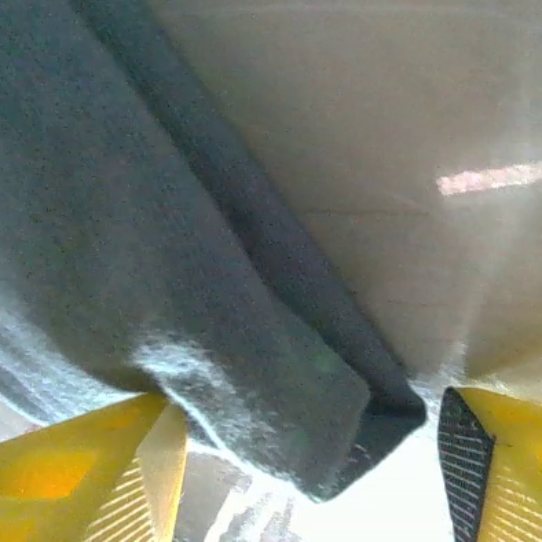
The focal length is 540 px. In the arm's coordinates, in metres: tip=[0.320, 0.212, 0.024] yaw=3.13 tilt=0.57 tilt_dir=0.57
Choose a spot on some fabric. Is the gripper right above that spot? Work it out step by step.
Fabric: at (81, 238)
Where the gripper would land: (311, 417)
Error right in the picture ≈ -0.039 m
Error up in the picture ≈ 0.028 m
Picture right, in the arm's axes = (cos(yaw), sin(yaw)) = (cos(3.13), sin(3.13)) = (-1.000, 0.012)
Picture up, in the arm's axes = (-sin(yaw), cos(yaw)) = (-0.012, -1.000)
Move = error right × picture right + error up × picture up = -0.039 × (-1.000, 0.012) + 0.028 × (-0.012, -1.000) = (0.039, -0.028) m
Goal = tip + move = (0.320, 0.212) + (0.039, -0.028) = (0.359, 0.184) m
Length of the move = √(0.039² + (-0.028)²) = 0.048 m
Lined up (within 0.02 m)? 0.048 ≥ 0.02, so no
